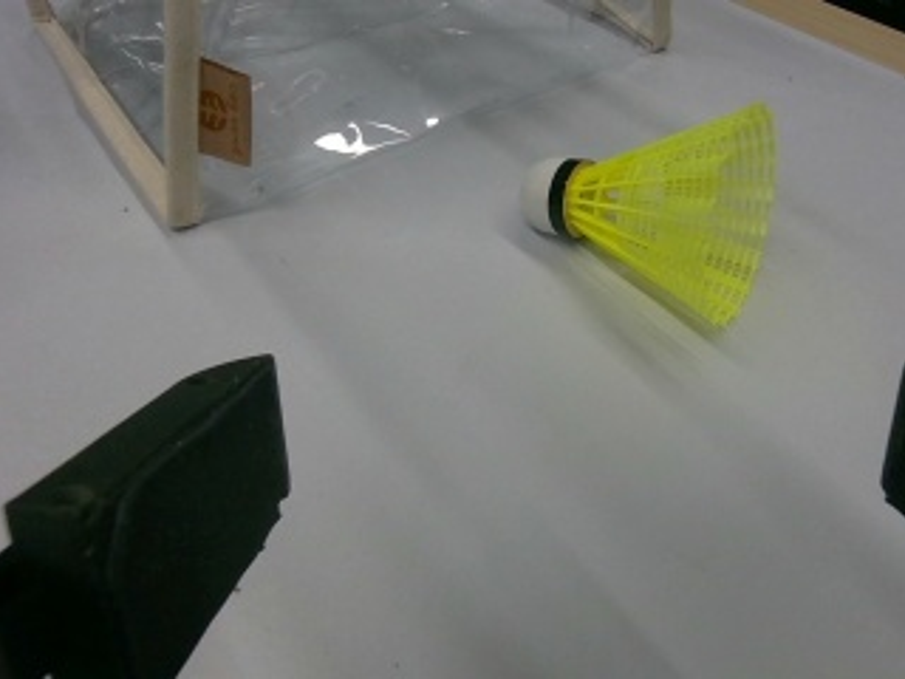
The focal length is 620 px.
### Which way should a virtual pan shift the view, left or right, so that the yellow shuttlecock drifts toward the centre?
right

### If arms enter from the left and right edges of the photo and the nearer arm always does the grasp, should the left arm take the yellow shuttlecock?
no

